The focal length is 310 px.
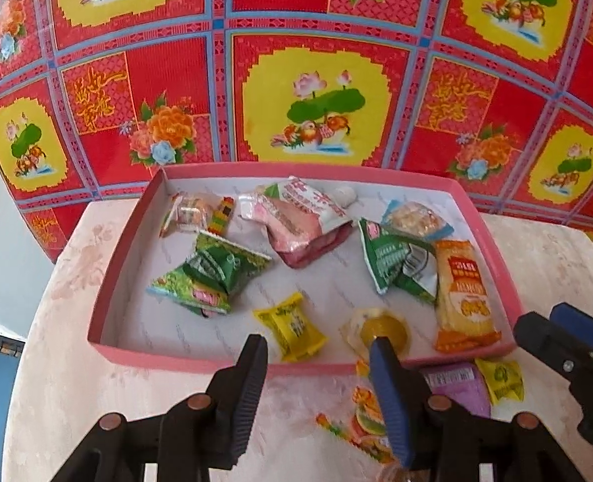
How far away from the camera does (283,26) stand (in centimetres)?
17.2

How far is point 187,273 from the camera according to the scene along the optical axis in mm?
169

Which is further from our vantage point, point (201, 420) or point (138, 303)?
point (138, 303)

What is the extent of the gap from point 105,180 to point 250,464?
10.72 inches

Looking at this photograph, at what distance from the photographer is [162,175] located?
25.2cm

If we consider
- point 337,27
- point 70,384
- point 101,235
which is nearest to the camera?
point 70,384

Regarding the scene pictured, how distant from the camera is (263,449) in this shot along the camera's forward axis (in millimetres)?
134

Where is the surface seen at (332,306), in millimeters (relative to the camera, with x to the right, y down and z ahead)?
(24, 43, 198)

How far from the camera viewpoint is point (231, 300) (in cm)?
19.7

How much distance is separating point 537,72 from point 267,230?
269 millimetres

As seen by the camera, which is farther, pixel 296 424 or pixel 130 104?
pixel 130 104

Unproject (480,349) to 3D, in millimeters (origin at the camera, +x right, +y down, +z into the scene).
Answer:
(107, 62, 147)

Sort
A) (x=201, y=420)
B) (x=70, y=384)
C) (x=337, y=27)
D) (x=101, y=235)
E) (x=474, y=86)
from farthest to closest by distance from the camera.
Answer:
(x=101, y=235), (x=474, y=86), (x=337, y=27), (x=70, y=384), (x=201, y=420)

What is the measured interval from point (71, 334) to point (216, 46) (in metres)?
0.226

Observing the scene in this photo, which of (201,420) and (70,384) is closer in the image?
(201,420)

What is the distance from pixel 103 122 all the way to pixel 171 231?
0.116 metres

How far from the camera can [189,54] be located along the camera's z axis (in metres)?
0.182

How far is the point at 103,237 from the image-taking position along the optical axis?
0.230 m

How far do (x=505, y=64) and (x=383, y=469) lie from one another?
30.1 centimetres

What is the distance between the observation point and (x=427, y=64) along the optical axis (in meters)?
0.188

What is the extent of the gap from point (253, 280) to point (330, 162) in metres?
0.123

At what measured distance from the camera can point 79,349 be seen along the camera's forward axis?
0.526 feet

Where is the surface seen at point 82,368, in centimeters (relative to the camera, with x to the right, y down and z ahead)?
(-14.4, 8.0, 15.2)
